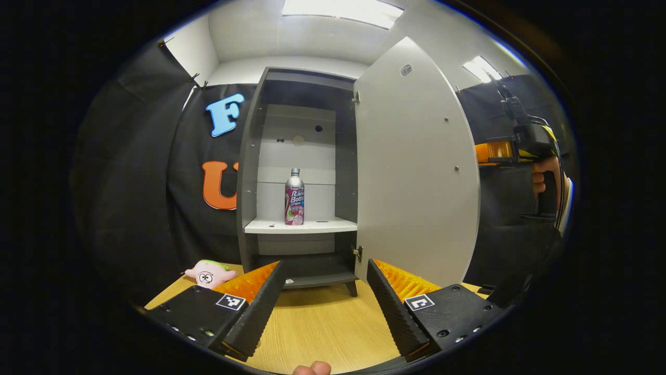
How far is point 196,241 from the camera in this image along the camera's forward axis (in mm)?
644

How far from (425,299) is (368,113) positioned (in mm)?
510

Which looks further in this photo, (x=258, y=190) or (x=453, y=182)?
(x=258, y=190)

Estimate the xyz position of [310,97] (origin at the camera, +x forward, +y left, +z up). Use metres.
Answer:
(0.595, 0.085, 0.434)

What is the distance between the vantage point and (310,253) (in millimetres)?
658

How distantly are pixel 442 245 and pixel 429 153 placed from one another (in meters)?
0.187

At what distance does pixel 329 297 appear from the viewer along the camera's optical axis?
48.5 cm

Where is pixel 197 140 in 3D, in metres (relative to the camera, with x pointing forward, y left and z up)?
(0.686, 0.766, 0.315)

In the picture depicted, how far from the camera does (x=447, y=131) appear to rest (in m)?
0.215

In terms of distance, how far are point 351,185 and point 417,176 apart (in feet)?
0.942

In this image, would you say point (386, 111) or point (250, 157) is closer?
point (386, 111)

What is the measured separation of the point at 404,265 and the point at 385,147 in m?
0.314

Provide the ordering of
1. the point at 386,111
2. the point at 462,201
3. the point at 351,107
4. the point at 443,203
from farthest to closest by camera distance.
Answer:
the point at 351,107 > the point at 386,111 > the point at 443,203 > the point at 462,201

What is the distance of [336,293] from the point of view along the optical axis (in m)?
0.513

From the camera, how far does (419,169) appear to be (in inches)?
11.26

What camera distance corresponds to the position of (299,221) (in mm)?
502

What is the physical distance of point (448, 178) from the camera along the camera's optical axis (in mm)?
224
